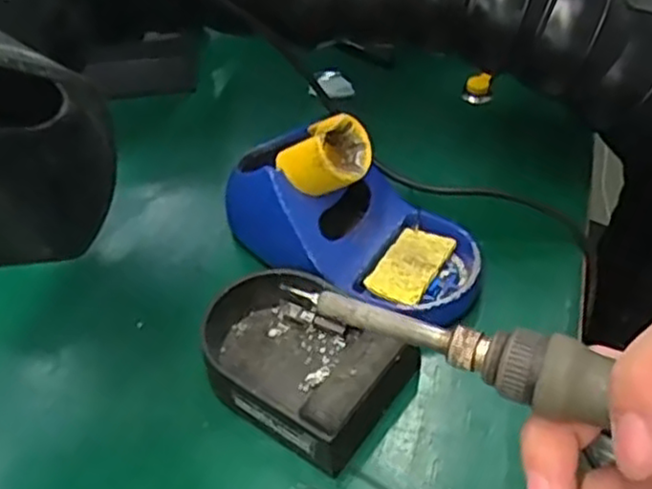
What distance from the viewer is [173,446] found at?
1.166 ft

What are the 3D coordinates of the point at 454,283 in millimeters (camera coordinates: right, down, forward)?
(72, 22, 402)

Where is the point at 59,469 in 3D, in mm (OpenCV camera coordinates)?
(-126, 107, 351)

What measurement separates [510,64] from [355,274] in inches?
6.05

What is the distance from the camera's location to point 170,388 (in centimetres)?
37.7

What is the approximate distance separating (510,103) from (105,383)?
1.124 feet

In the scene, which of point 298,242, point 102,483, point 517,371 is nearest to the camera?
point 517,371

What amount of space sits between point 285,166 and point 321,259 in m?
0.054

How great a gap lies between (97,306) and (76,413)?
68 millimetres

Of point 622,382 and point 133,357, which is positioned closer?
point 622,382

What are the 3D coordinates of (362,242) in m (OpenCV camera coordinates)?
(0.021, -0.001, 0.411)

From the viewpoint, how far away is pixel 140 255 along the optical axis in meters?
0.445

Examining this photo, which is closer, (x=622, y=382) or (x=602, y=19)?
(x=622, y=382)

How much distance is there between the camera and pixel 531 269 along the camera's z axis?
0.423 meters

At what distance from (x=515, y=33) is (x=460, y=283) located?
144mm

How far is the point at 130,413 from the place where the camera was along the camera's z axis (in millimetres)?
369

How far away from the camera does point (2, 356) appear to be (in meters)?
0.401

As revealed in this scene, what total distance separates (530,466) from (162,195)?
0.344 meters

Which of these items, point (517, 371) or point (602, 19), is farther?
point (602, 19)

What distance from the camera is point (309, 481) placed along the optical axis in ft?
1.107

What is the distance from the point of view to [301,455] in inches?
13.63

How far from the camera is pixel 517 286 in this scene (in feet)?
1.365

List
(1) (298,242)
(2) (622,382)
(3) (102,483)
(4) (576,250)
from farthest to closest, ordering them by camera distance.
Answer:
1. (4) (576,250)
2. (1) (298,242)
3. (3) (102,483)
4. (2) (622,382)
